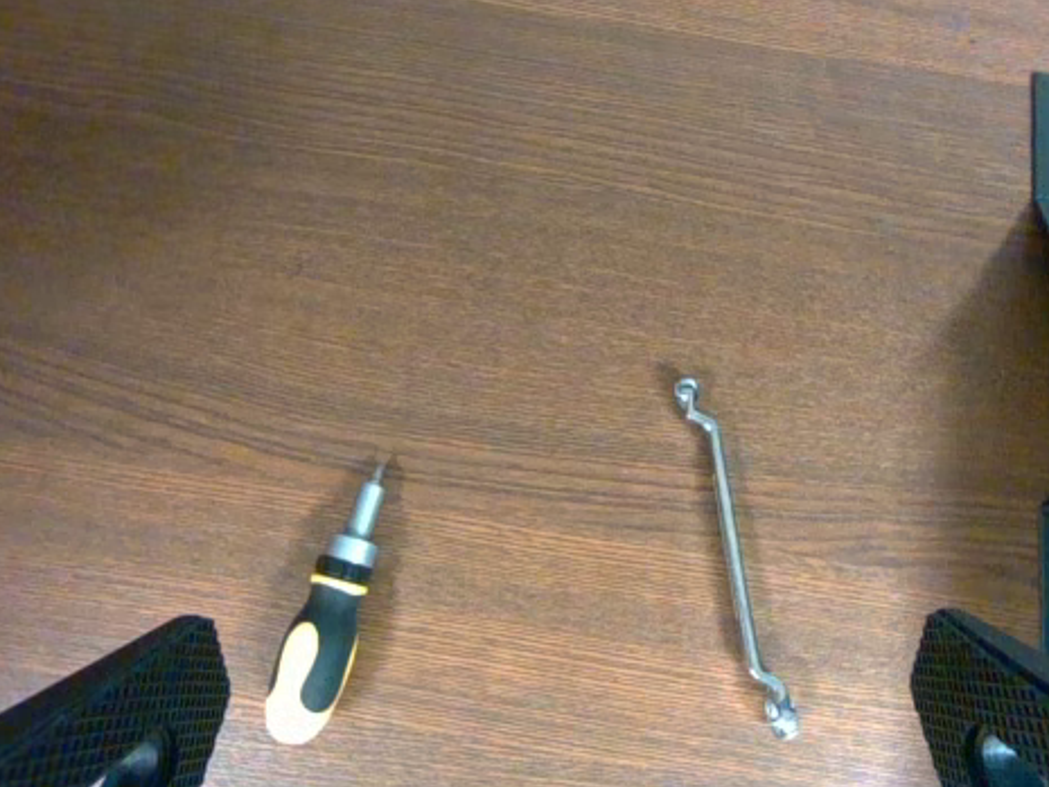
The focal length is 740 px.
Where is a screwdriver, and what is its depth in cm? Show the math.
Position in the image: (319, 641)
Opposite edges: (287, 742), (380, 464)
Span in the image = √((380 - 287)² + (742 - 464)²) = 293 px
Actual span ≈ 12.1 cm
Distance = focal length × actual span / span in the image = 740 × 12.1 / 293 = 30.6 cm
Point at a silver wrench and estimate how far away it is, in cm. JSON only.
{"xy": [781, 711], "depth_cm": 31.4}
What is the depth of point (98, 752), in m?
0.071
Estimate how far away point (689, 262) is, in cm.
37.5
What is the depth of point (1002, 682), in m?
0.076
